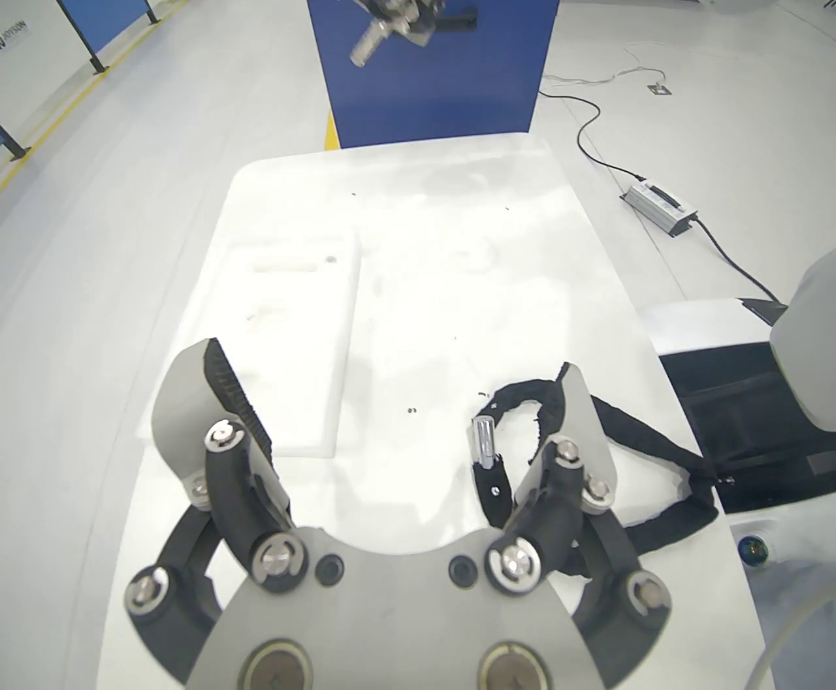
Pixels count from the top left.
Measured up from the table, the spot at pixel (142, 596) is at 0.258 m.
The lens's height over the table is 0.334 m.
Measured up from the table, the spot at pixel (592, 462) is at 0.239 m.
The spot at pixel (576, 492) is 0.247 m above the table.
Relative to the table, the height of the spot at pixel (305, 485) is 0.000 m.
